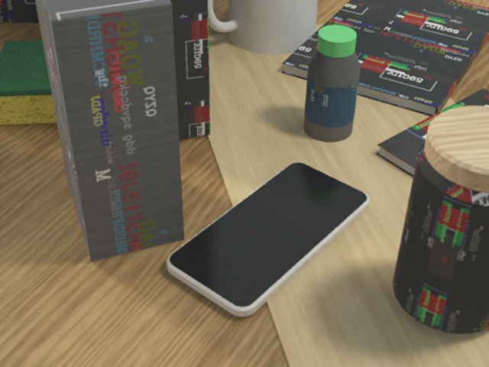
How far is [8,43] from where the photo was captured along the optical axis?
67.7 centimetres

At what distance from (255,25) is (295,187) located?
0.754 ft

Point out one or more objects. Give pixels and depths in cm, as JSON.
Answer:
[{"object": "phone", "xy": [267, 238], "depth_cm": 51.1}, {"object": "box", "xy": [117, 118], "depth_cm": 44.2}]

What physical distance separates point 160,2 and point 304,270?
203 millimetres

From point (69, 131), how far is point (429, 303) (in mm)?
240

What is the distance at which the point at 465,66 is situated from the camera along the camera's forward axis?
0.700 m

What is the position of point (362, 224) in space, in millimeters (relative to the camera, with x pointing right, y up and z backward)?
(87, -30, -536)

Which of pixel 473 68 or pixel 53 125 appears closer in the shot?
pixel 53 125

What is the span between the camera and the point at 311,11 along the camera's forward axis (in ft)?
2.384

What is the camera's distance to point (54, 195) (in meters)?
0.560

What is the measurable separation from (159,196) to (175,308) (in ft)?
0.246

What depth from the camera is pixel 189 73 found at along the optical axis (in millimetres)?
581

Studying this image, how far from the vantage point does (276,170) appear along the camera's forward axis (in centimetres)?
58.5

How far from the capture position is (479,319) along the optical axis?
0.442m

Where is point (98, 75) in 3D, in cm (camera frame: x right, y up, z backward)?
(-8.4, 6.2, -42.0)

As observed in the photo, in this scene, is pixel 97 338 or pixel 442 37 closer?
pixel 97 338

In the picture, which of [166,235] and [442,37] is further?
[442,37]

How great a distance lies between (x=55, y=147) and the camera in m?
0.610
